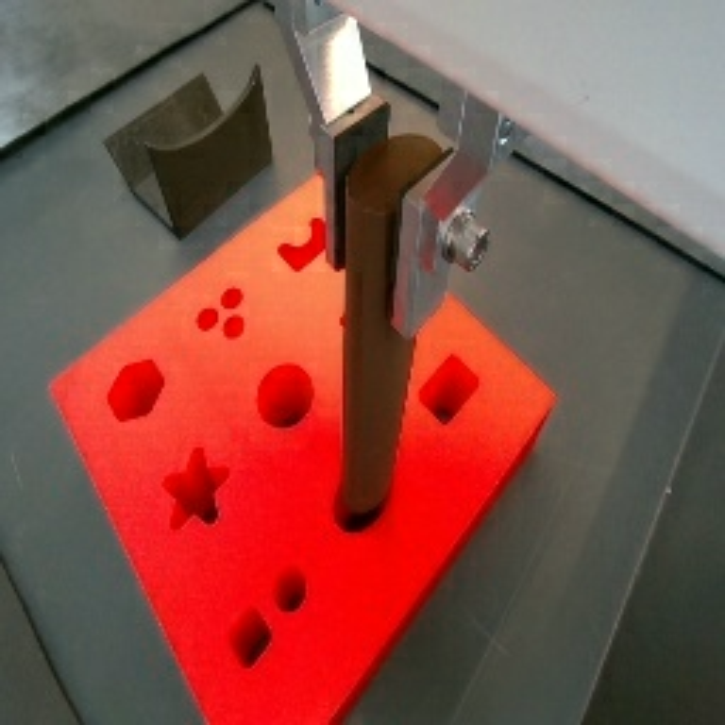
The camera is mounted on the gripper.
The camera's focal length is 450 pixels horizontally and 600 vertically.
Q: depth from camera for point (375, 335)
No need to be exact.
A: approximately 15 centimeters
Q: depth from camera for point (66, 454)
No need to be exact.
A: approximately 32 centimeters
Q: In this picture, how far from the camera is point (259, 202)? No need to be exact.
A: approximately 43 centimeters
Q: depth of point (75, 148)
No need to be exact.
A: approximately 48 centimeters
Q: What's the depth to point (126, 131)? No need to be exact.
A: approximately 43 centimeters
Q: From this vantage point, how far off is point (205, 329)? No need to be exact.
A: approximately 31 centimeters
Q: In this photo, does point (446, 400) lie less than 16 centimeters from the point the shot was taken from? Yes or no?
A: no
